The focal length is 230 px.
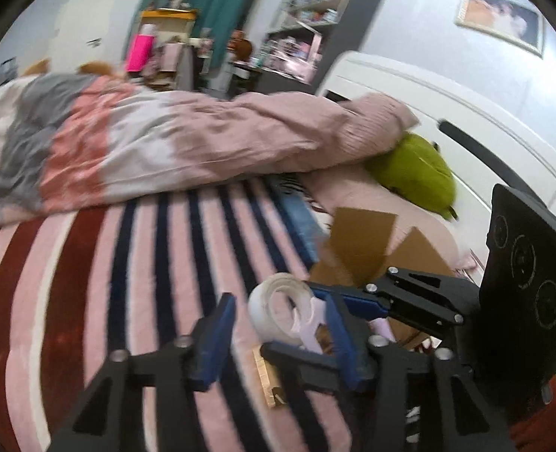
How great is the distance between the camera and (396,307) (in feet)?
0.402

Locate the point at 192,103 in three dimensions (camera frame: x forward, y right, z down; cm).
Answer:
(54.0, -23.8, -34.2)

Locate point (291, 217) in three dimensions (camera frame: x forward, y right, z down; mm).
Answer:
(536, 31, -20)

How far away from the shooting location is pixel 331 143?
1.869 feet

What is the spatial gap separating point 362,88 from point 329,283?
46.08 inches

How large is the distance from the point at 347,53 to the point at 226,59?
166.2cm

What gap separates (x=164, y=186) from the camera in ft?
1.381

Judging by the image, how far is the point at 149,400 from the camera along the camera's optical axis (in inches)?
6.66

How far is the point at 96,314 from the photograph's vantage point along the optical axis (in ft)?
0.711

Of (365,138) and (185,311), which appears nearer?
(185,311)

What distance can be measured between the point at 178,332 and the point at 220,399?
10.1 centimetres

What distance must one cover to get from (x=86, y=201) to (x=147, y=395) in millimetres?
368

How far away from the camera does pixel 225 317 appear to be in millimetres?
99

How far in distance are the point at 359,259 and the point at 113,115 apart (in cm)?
55.8

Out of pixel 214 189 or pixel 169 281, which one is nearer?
pixel 169 281

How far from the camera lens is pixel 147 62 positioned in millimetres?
1606

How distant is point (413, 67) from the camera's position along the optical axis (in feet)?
2.416

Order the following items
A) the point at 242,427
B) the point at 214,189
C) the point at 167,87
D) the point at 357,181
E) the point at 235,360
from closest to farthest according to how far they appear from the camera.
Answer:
the point at 242,427 → the point at 235,360 → the point at 214,189 → the point at 357,181 → the point at 167,87

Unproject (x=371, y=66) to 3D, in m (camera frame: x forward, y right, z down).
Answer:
(0.951, 0.499, -0.877)

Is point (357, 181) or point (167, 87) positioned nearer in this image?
point (357, 181)

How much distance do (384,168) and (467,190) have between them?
324mm

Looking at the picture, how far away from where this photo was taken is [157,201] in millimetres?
433

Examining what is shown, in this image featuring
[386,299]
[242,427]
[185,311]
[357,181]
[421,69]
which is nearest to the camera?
[386,299]
